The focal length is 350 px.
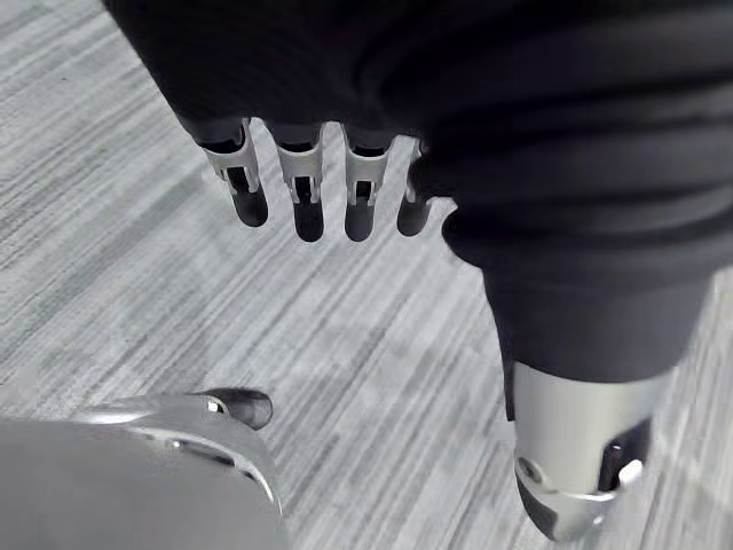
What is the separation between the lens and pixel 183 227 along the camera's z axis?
1.889 ft

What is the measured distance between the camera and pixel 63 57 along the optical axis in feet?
1.957

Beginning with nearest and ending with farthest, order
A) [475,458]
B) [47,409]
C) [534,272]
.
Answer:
[534,272], [47,409], [475,458]

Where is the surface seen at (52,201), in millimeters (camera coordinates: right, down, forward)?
(-495, -133, 532)

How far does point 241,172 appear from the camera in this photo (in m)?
0.133

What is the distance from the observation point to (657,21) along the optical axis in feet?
0.194

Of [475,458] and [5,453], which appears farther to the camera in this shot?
[475,458]

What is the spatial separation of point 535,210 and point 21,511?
187mm

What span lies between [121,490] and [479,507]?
59.1cm

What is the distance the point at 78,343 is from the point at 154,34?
568 mm

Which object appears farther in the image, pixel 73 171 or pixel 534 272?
pixel 73 171

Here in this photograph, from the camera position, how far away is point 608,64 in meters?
0.065

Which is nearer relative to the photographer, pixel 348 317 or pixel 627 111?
pixel 627 111

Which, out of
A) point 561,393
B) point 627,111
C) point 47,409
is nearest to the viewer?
point 627,111

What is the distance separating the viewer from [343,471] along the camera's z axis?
546mm

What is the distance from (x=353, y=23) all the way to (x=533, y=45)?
0.123ft

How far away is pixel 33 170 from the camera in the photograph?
0.536 metres

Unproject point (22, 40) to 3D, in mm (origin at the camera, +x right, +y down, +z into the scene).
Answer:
(-612, -429, 585)

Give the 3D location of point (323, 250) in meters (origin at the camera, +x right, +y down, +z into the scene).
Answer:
(-0.094, -0.068, 0.637)

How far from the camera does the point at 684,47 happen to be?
6.1 centimetres

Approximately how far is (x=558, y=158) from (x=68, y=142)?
0.759 meters

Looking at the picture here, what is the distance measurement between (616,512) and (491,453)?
29.2 cm

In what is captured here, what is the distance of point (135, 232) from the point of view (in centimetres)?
55.4
